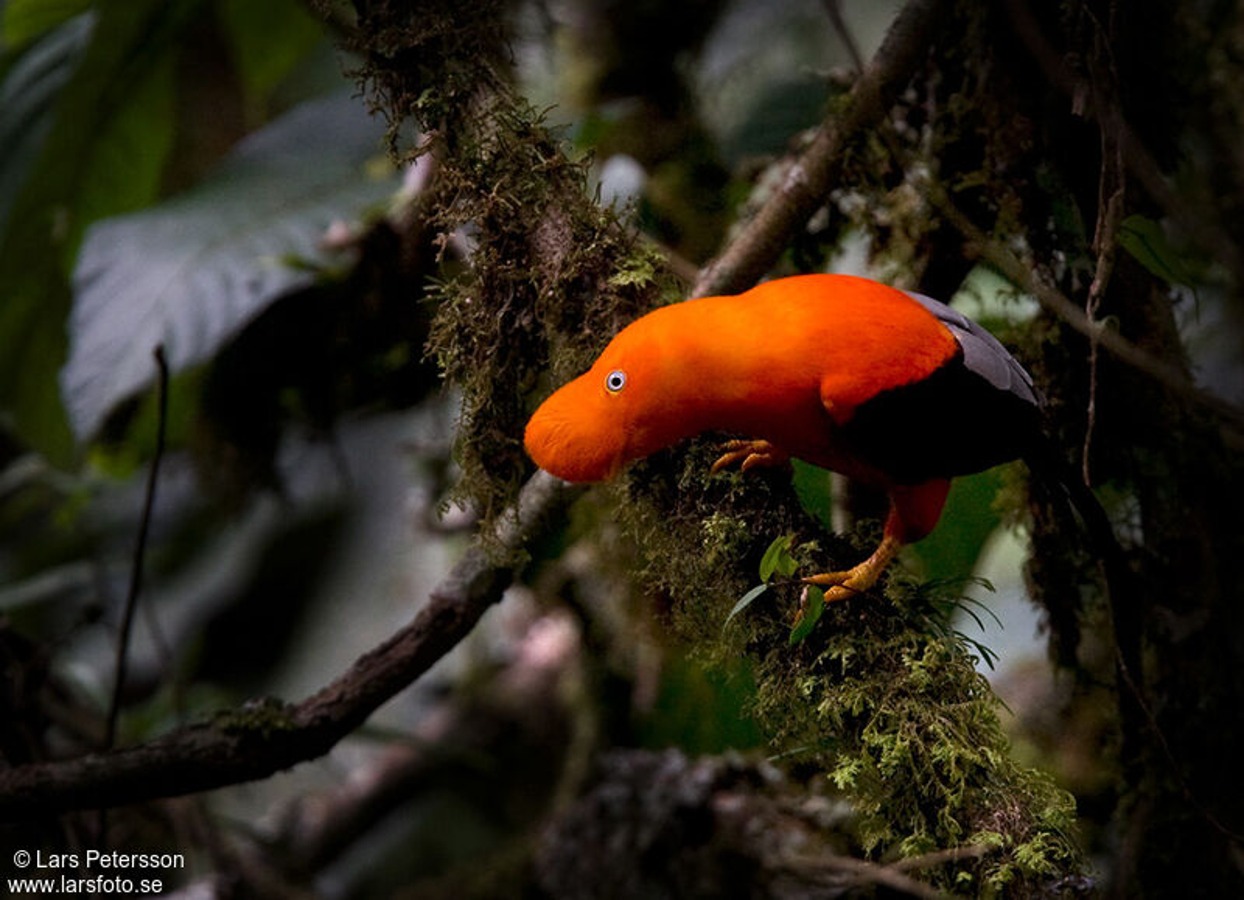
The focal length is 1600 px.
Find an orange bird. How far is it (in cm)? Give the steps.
Position in the image: (806, 397)
Edges: (545, 401), (1034, 406)
Size in the image = √((1034 − 545)² + (406 − 401)²) = 489 px
Physical size ≈ 21.0 cm
Depth = focal length × physical size ÷ size in the image = 1600 × 21.0 ÷ 489 = 68.7 cm
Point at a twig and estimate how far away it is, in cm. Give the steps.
Position in the image: (139, 552)
Edges: (108, 748), (160, 344)
Size in the image = √((160 − 108)² + (748 − 344)²) = 407 px
Physical size ≈ 24.0 cm
Depth = focal length × physical size ÷ size in the image = 1600 × 24.0 ÷ 407 = 94.3 cm
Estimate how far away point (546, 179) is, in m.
0.78
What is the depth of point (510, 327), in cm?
78.7
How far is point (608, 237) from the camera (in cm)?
76.7
